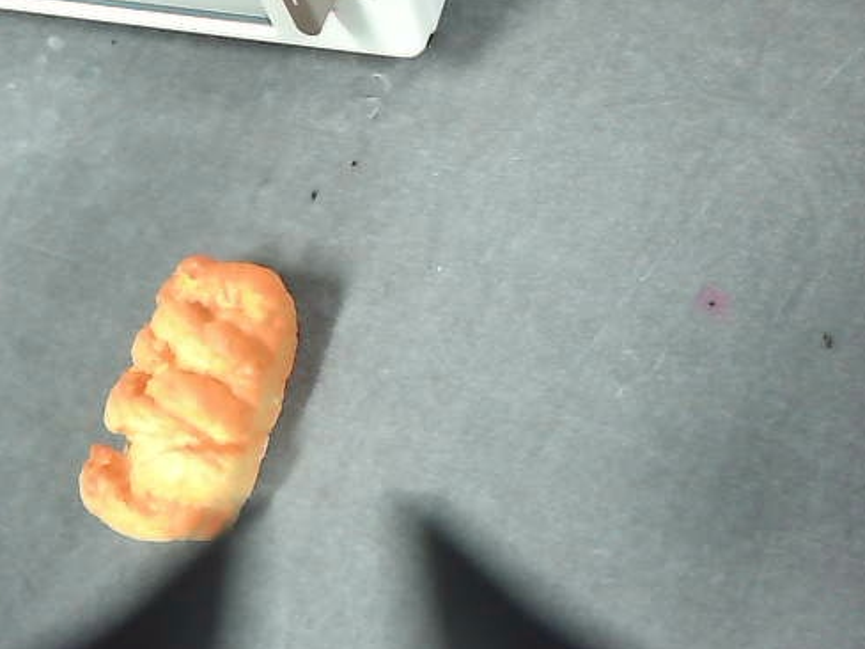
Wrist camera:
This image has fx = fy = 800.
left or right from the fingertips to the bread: Left
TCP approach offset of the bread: 6 in
